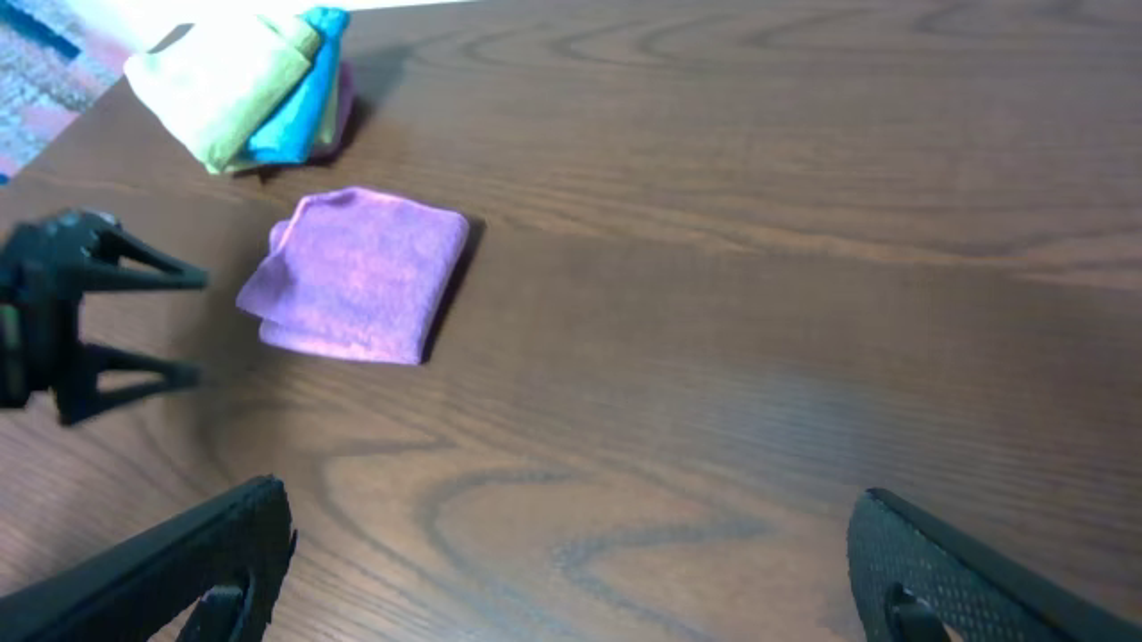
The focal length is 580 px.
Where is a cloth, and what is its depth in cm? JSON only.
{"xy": [343, 291], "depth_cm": 42.8}
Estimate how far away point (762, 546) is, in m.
0.297
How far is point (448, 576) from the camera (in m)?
0.329
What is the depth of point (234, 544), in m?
0.080
